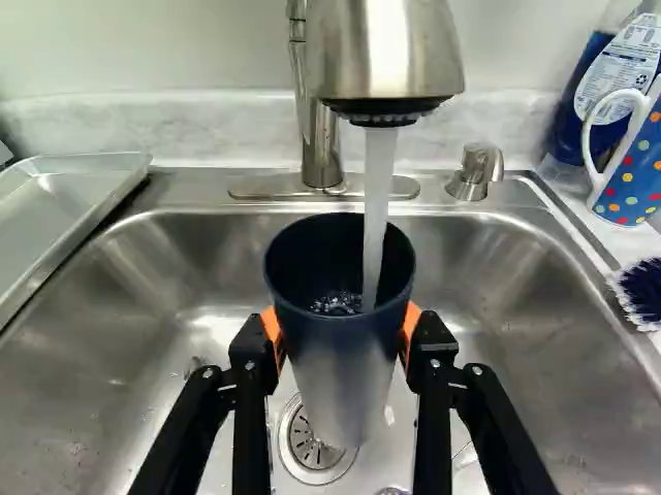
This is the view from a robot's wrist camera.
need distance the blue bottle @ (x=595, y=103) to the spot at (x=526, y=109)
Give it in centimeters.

7.5 cm

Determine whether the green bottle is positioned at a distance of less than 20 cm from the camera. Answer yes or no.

Not visible

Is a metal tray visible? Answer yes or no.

Yes

